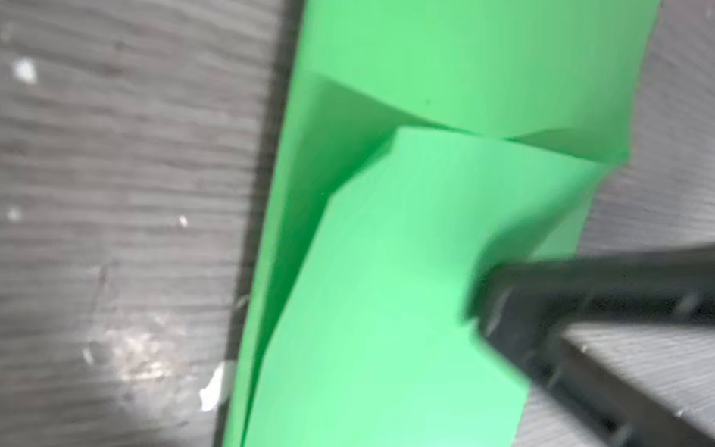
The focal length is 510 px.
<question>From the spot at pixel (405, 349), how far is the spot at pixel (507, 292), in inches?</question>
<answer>0.9 in.</answer>
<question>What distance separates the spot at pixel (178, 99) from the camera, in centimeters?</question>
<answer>6.1 cm.</answer>
